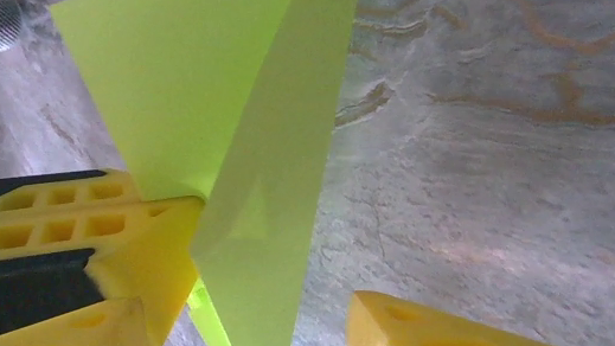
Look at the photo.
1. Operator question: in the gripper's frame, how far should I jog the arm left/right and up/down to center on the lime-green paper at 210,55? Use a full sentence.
The sideways and vertical offset from the gripper's axis to the lime-green paper at 210,55 is 9 mm left and 42 mm up.
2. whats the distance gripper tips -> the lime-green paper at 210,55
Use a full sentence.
The gap between the jaw tips and the lime-green paper at 210,55 is about 61 mm.
